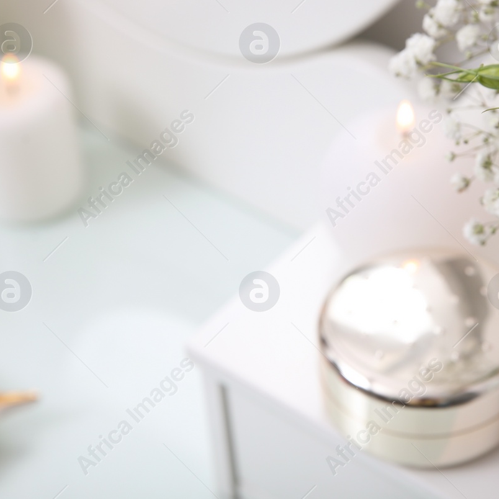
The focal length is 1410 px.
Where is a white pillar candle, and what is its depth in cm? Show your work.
Position in the image: (392, 185)
Endpoints: (374, 255), (410, 106)
Span in pixels = sqrt((410 - 374)**2 + (255 - 106)**2) = 153 px
True span ~ 7.8 cm
Depth = focal length * true span / span in pixels = 1410 * 7.8 / 153 = 71.9 cm
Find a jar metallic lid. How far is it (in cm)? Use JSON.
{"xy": [428, 356], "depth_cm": 63.1}
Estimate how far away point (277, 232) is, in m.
0.946
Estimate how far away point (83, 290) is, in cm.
90.0
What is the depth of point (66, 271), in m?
0.915
